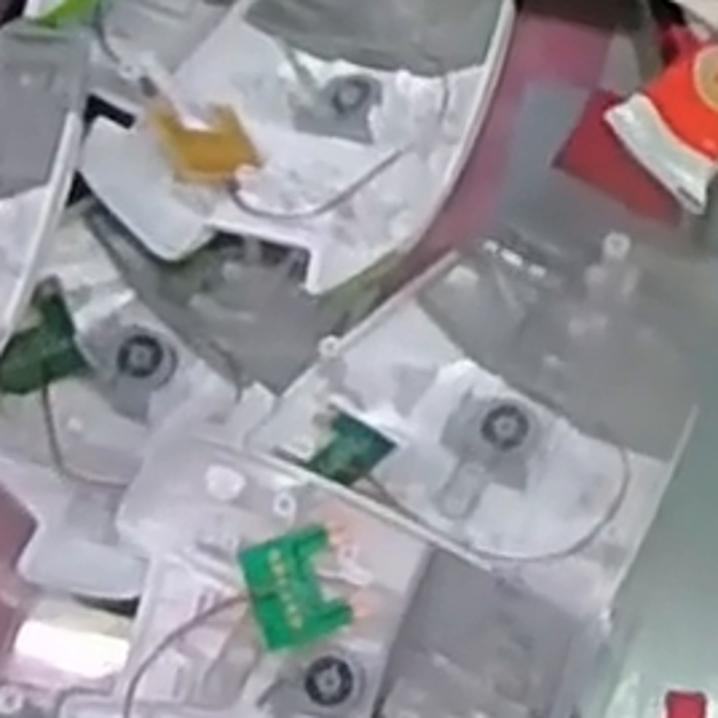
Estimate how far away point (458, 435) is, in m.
0.43
